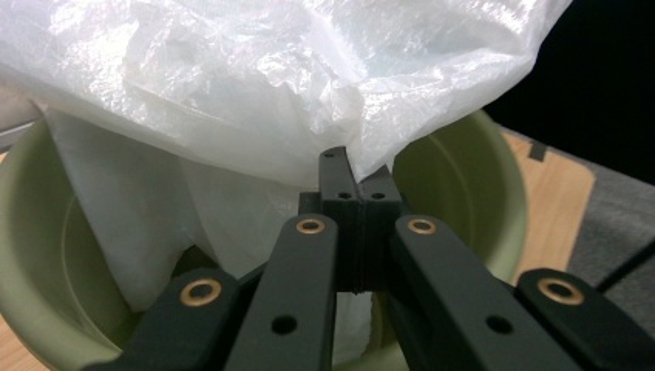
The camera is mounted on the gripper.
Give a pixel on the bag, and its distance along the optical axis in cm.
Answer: (271, 93), 10.5cm
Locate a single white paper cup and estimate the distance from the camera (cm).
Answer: no single white paper cup in view
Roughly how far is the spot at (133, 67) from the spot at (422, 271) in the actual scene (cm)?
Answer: roughly 10.6cm
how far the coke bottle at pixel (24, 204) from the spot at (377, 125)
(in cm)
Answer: can't see any coke bottle
